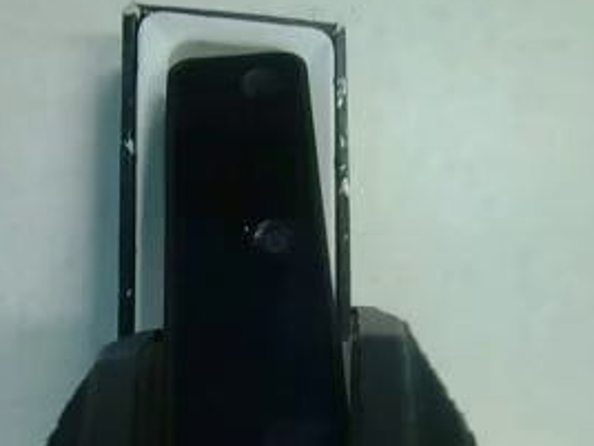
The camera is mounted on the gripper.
### What depth would a depth sensor at the camera report for point x=408, y=65?
0.182 m

### So how far away from us is point x=557, y=265 in this picture?
0.175 m

### the camera and point x=41, y=349 more than 0.095 m apart?
yes

### What depth does the camera see point x=488, y=203 at?
0.176 m

### Give the depth of point x=213, y=36 relative to the camera.
0.150 m

